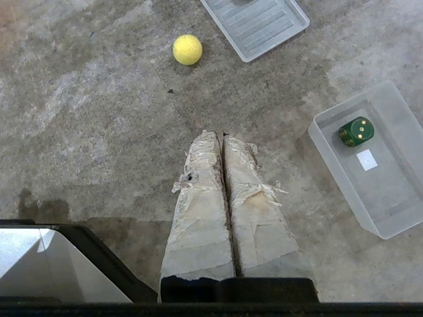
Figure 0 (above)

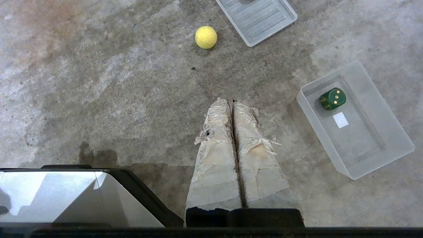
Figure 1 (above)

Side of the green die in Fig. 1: right.
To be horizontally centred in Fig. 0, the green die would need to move left.
